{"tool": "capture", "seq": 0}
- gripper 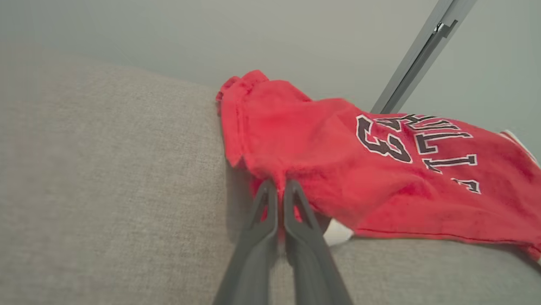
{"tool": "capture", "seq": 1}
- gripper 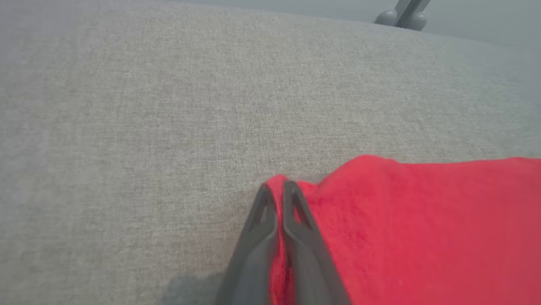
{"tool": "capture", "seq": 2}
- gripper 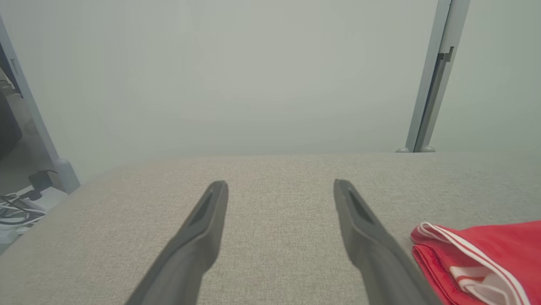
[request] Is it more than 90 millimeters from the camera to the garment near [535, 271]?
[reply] yep
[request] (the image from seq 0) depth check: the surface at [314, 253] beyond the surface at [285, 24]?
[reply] nope
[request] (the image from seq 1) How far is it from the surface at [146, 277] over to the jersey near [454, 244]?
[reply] 129 millimeters
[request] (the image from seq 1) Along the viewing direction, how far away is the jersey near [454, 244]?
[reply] 118 millimeters
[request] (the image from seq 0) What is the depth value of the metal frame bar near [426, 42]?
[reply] 534 millimeters
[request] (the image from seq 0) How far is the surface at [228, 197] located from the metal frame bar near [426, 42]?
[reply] 568 millimeters
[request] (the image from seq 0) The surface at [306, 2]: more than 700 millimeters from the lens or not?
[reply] nope
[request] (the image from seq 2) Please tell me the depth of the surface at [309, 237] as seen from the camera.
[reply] 265 millimeters
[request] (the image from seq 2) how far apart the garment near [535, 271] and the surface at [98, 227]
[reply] 413 millimeters
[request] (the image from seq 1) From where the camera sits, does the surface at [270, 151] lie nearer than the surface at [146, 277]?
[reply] nope
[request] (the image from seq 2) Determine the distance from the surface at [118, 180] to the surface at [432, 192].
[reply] 433 millimeters
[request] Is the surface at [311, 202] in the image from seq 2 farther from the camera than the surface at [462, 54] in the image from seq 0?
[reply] nope
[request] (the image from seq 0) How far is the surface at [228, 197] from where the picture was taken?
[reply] 162 millimeters
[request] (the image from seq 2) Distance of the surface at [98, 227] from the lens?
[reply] 312 millimeters
